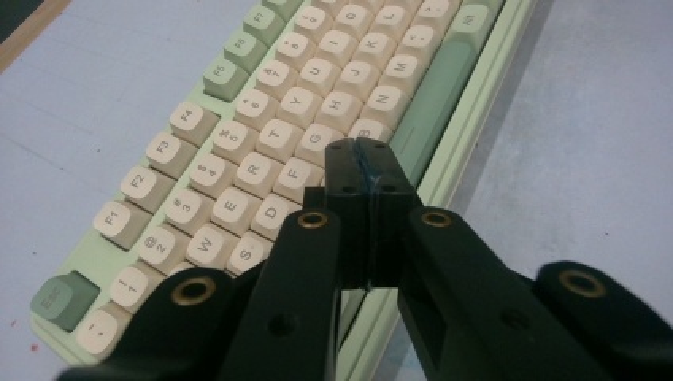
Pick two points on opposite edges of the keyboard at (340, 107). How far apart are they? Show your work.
Real size: about 22.0 cm
Endpoints: (93, 219), (525, 25)
Size in pixels = sqrt((525 - 93)^2 + (219 - 25)^2) = 474 px
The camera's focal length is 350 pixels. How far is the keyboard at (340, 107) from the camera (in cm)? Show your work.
Distance = focal length * real size / size in pixels = 350 * 22.0 / 474 = 16.2 cm
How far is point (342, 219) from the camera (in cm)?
8.6
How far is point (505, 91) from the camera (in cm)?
17.1
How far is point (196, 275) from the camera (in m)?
0.066
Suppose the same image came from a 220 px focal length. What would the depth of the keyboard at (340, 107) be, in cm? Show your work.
Distance = focal length * real size / size in pixels = 220 * 22.0 / 474 = 10.2 cm
